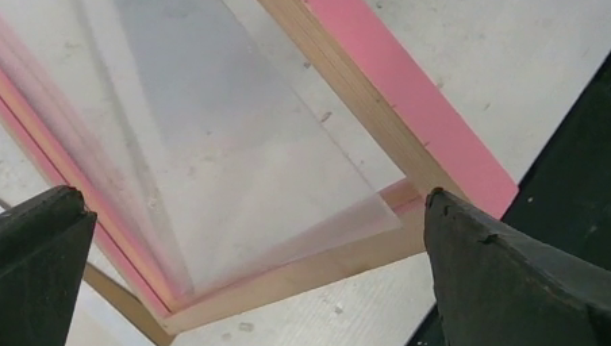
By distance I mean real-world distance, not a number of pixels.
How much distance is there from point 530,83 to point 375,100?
1.155ft

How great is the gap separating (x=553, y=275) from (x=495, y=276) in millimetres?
13

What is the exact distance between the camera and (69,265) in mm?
133

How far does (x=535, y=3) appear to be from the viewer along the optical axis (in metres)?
0.484

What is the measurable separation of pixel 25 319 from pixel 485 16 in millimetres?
449

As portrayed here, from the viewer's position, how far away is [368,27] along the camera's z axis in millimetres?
174

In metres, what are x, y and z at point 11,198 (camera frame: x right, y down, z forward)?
(-0.229, 0.020, 0.443)

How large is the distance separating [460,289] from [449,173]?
59 millimetres

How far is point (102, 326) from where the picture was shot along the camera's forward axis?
17.63 inches

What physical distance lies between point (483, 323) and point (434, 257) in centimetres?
3.3

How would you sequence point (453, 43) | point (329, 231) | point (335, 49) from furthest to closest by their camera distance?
point (453, 43) → point (329, 231) → point (335, 49)

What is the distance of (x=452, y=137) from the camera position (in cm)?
17.8

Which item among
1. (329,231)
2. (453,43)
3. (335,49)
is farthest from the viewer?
(453,43)

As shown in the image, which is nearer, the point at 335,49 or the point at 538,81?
the point at 335,49

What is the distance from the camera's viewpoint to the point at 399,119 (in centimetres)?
17.3

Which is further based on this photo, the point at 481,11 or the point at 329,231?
the point at 481,11

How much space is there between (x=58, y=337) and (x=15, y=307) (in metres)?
0.025

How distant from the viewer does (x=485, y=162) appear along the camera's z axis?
0.180 meters

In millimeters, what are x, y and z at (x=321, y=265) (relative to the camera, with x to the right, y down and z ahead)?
(6, 38, 244)

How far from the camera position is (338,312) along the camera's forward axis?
466 mm

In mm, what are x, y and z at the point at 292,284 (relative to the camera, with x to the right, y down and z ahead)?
(-6, 49, 265)

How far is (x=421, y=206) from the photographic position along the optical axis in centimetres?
18.7
